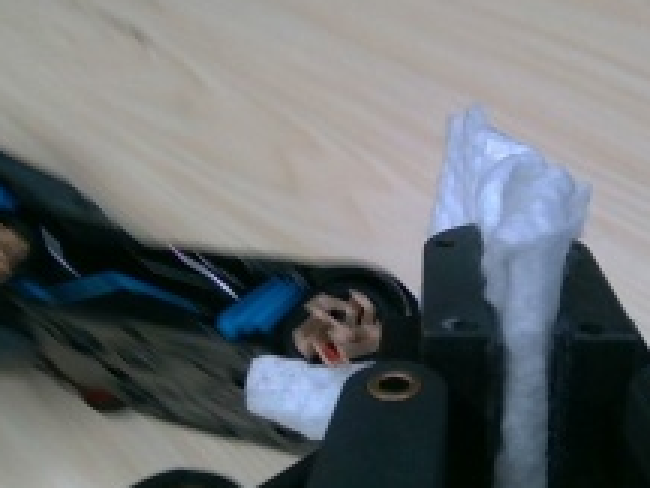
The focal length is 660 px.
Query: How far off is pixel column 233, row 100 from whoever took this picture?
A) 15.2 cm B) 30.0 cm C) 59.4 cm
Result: B
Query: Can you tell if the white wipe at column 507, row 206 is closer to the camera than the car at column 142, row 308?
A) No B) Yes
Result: B
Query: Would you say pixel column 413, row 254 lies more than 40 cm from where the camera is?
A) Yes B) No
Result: B
